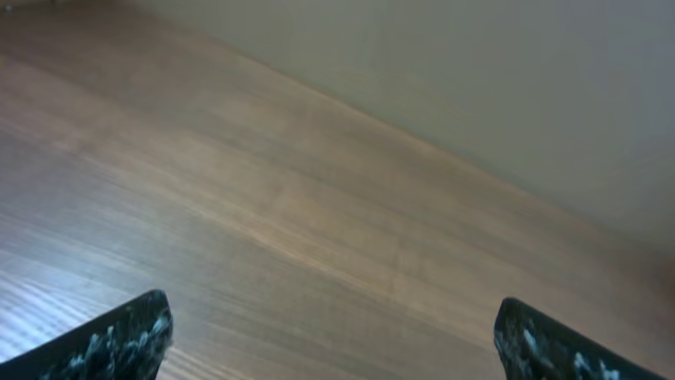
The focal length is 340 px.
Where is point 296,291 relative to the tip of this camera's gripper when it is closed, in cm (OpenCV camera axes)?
(-3.9, 6.4, 23.7)

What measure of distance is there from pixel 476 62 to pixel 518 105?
109 millimetres

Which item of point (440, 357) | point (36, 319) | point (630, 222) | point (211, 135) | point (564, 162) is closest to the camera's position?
point (36, 319)

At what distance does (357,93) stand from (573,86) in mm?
362

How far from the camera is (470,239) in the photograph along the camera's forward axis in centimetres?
49.5

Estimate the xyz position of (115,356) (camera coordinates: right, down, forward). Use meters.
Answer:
(-0.048, 0.035, 0.073)

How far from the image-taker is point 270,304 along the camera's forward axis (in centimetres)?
31.2

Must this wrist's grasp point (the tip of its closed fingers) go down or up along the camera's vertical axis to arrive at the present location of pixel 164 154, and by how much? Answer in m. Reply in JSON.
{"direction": "up", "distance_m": 0.076}

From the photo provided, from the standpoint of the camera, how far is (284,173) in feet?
1.468

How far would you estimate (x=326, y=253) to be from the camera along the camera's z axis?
0.378 m

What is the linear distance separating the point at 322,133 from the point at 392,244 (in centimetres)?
21.9

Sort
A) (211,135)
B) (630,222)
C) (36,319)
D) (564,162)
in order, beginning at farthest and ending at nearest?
(630,222)
(564,162)
(211,135)
(36,319)

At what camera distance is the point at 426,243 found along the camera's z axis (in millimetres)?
454

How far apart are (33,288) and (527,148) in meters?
0.712

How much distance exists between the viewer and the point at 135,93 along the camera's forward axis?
45.1cm

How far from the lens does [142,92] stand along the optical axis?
0.458 meters

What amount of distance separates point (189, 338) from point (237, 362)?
0.043 m

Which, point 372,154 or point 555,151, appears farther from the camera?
point 555,151

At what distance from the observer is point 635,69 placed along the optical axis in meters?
0.520

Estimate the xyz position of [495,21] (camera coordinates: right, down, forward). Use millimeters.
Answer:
(243, -262, 525)

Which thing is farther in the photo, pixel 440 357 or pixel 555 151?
pixel 555 151

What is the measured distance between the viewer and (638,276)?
60.0 centimetres

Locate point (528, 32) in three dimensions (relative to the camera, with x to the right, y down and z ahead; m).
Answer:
(0.294, -0.245, 0.523)

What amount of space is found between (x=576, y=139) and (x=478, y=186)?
193 mm

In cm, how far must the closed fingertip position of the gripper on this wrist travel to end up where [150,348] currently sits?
4.8

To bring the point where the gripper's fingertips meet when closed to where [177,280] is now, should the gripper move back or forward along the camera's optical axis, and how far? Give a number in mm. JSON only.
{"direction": "forward", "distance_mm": 201}

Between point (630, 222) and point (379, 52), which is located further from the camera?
point (630, 222)
